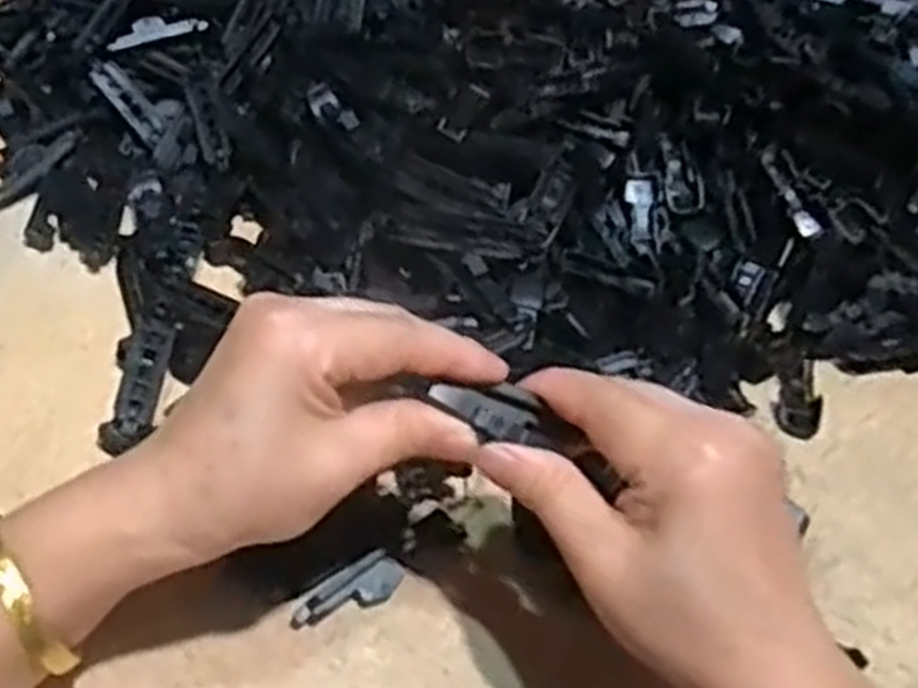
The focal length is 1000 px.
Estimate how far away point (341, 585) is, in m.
0.386
